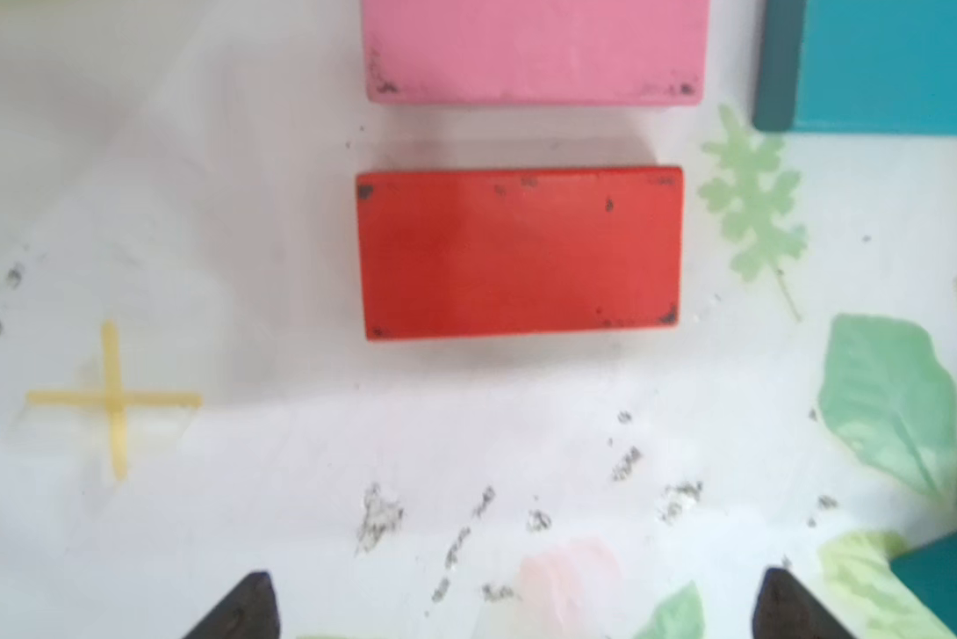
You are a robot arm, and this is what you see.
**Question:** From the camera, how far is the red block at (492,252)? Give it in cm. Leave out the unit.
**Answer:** 11

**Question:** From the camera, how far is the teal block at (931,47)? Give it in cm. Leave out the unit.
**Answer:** 11

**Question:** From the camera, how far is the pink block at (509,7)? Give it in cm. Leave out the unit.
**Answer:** 10

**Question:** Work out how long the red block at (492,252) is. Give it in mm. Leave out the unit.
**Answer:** 60

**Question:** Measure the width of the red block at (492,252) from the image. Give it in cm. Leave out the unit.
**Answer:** 3

